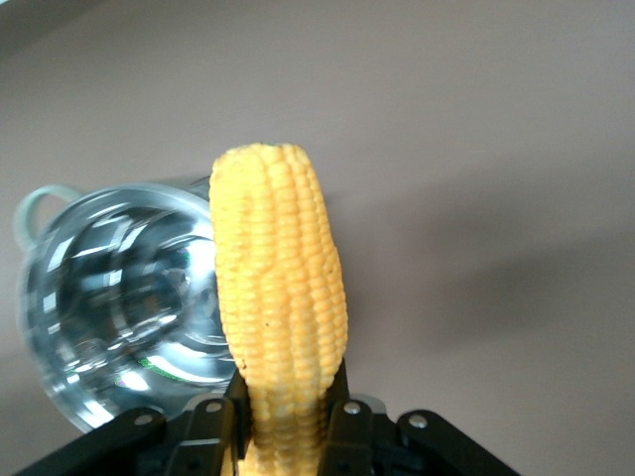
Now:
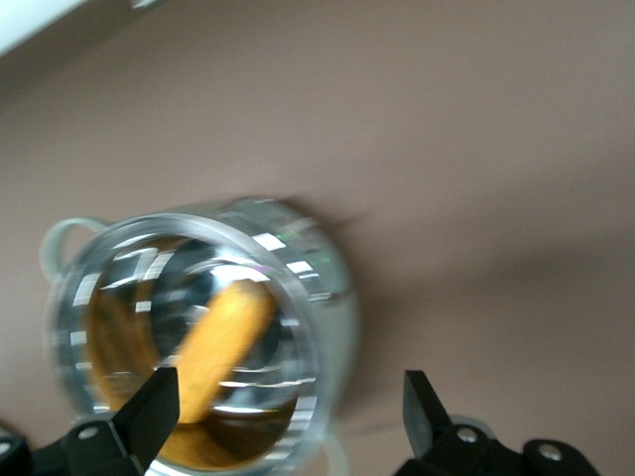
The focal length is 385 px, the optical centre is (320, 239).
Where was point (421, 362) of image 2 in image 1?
[381, 337]
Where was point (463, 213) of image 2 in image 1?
[426, 199]
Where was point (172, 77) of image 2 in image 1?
[151, 52]
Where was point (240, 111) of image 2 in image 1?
[218, 90]
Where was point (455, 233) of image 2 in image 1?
[418, 217]
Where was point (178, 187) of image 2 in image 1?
[154, 162]
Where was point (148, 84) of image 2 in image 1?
[127, 58]
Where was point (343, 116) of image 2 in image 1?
[317, 100]
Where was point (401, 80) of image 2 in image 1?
[373, 69]
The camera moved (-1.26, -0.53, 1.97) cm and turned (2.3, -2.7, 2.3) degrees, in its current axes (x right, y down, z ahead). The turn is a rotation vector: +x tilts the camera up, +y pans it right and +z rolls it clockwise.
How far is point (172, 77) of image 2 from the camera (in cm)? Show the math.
In image 1: (151, 52)
Lens distortion: small
Corrected for the turn = (151, 52) rotated by (-2.3, 2.7, -2.3) degrees = (168, 80)
Disparity in x = 168 - 172 = -4 px, too small to triangulate
Estimated depth ≈ 41.1 cm
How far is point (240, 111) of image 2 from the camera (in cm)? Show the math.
In image 1: (218, 90)
Lens distortion: small
Corrected for the turn = (218, 90) rotated by (-2.3, 2.7, -2.3) degrees = (233, 113)
Disparity in x = 233 - 240 = -7 px, too small to triangulate
Estimated depth ≈ 39.8 cm
